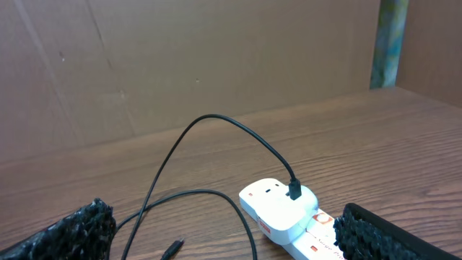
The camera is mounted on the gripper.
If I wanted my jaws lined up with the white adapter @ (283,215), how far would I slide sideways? Maybe 57 millimeters to the right.
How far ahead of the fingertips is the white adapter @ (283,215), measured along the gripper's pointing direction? I'd say 116 millimeters.
